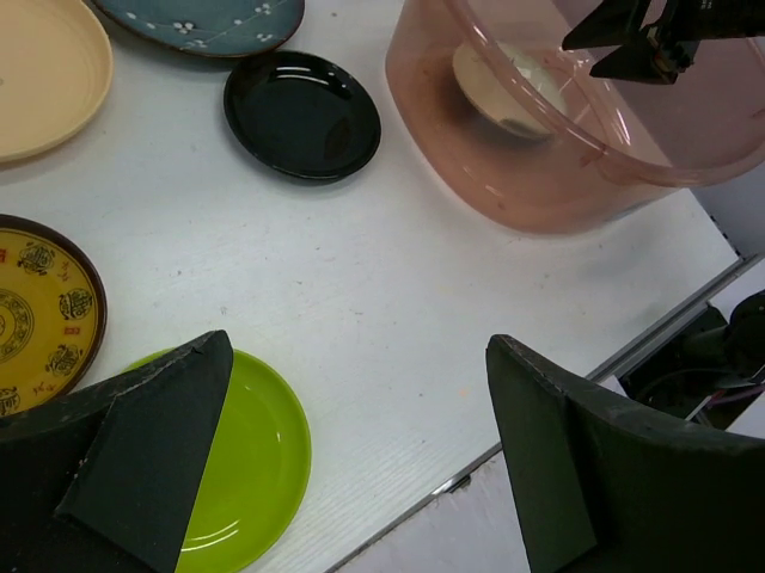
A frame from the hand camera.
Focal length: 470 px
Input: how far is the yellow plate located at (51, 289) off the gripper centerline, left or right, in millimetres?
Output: Left: 219mm
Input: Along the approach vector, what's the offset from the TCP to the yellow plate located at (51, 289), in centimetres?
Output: Approximately 12.2cm
